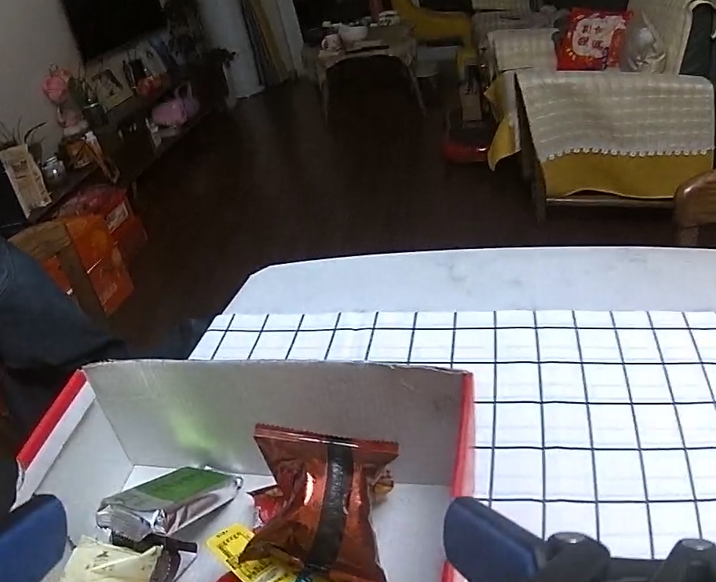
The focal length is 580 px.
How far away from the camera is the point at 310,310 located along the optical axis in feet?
1.956

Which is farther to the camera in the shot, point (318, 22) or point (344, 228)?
point (318, 22)

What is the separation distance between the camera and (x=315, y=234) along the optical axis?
7.684 ft

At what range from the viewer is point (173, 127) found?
3574 mm

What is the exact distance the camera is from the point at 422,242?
2.135m

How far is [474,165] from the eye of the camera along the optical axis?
264.7 cm

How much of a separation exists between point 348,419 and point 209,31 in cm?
469.3

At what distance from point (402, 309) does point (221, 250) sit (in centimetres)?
190.5

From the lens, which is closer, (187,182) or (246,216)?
(246,216)

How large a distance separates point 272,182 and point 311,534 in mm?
2718

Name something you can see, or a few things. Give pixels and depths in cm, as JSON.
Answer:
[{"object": "copper-brown foil bag", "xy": [322, 506], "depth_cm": 28.2}, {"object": "green-and-silver packet", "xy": [173, 499], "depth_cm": 33.5}, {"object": "red-and-white cardboard box", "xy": [286, 400], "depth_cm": 37.3}]

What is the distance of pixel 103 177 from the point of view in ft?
9.212

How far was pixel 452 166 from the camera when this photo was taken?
2.663m

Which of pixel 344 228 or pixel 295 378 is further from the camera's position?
pixel 344 228

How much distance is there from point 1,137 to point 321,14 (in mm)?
3078

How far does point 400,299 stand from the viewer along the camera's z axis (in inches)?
23.16

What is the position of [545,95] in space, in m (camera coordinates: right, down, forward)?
(0.638, -0.657, 1.813)

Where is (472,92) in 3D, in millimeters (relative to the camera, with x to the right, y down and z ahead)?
(610, -1025, 2867)
